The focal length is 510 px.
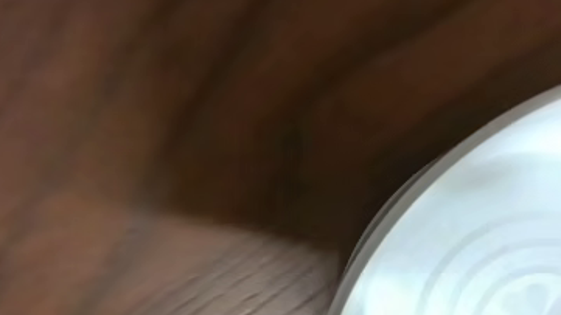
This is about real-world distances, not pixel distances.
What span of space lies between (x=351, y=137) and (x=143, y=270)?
0.060 metres

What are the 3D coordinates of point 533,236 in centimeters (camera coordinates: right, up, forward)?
(5.6, -1.7, 10.7)

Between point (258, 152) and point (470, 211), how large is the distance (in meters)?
0.049

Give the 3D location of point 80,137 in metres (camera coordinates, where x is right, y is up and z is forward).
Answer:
(-0.046, 0.004, 0.120)

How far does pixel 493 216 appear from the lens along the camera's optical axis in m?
0.107

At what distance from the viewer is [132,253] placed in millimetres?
123

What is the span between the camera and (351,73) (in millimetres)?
113

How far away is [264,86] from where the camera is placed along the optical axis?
0.115 metres

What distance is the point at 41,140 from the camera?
121 millimetres

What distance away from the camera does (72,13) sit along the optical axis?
0.117 m

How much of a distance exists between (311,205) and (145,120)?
1.69 inches

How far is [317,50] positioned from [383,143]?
25 mm

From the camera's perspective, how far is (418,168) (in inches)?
4.50

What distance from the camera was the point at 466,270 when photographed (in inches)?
4.31

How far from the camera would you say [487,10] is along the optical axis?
0.357ft

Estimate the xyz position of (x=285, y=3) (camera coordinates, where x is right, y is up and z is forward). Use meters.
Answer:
(0.001, 0.033, 0.112)

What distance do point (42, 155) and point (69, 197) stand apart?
0.011m

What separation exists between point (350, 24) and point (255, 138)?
3.3 centimetres
